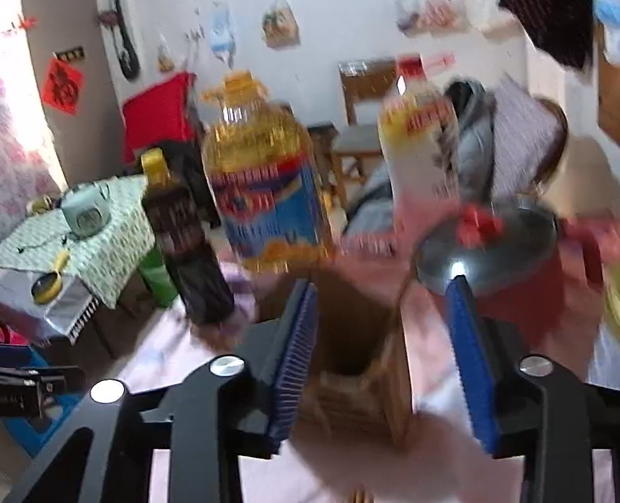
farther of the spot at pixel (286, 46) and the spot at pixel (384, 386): the spot at pixel (286, 46)
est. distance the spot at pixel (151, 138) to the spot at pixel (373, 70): 159 centimeters
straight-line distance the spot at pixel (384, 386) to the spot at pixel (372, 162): 217 centimeters
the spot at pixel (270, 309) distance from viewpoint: 39 centimeters
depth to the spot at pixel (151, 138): 264 centimeters
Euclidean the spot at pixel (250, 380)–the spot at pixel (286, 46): 266 centimeters
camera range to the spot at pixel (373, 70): 229 centimeters
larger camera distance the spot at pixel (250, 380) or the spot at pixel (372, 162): the spot at pixel (372, 162)
